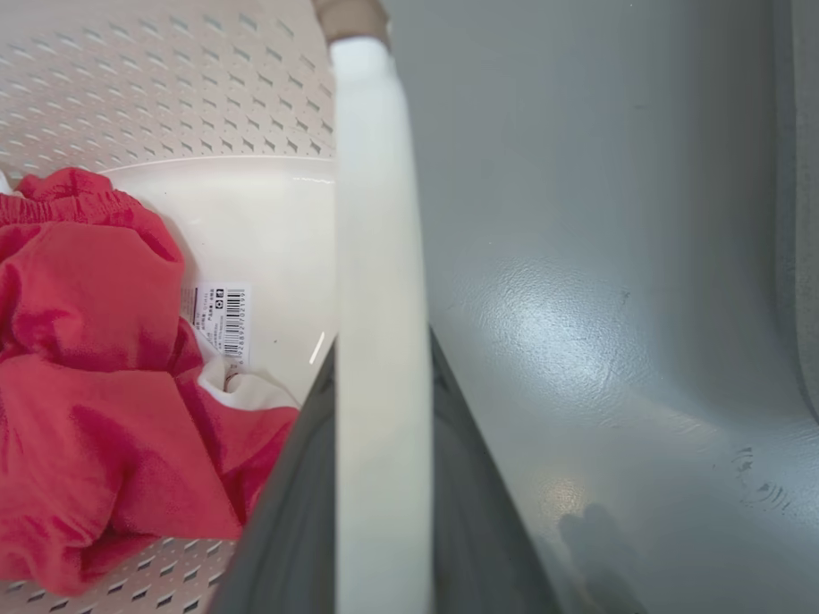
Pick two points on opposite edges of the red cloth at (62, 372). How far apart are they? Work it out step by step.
Real size ≈ 15.4 cm
Edge pixels: (5, 578), (113, 190)
Size in pixels = sqrt((113 - 5)^2 + (578 - 190)^2) = 403 px
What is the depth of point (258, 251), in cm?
22.6
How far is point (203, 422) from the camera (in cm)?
18.0
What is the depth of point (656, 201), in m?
0.193
